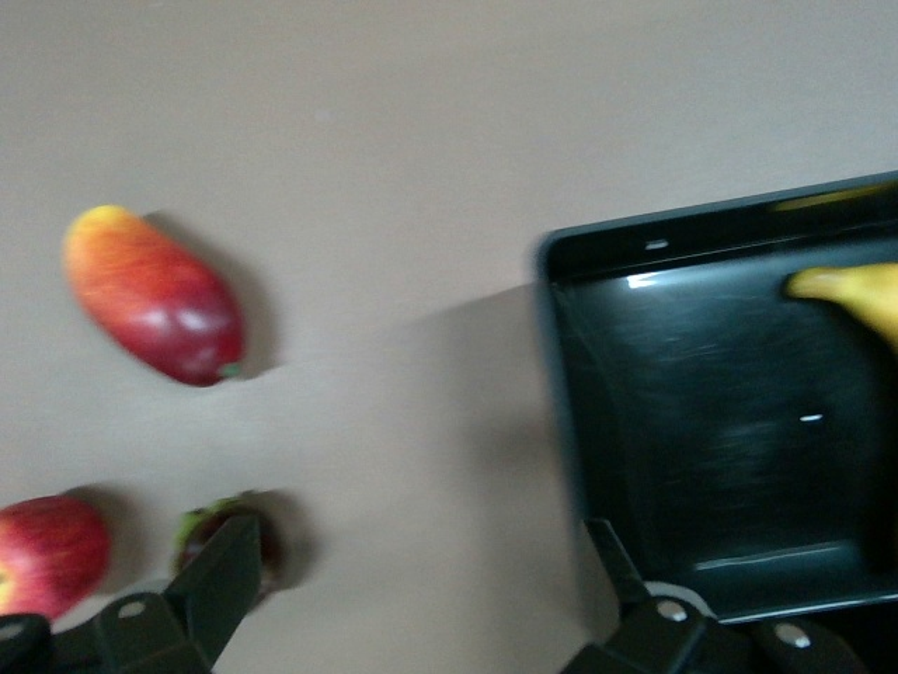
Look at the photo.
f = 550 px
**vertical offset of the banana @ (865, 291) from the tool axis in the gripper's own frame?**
up 3.1 in

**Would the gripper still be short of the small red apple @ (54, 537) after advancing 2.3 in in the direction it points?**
yes

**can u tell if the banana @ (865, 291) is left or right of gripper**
right

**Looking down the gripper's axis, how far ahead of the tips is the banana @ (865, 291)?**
approx. 5.4 in

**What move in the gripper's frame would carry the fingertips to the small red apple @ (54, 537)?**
left 8.2 in / down 2.1 in / forward 4.9 in

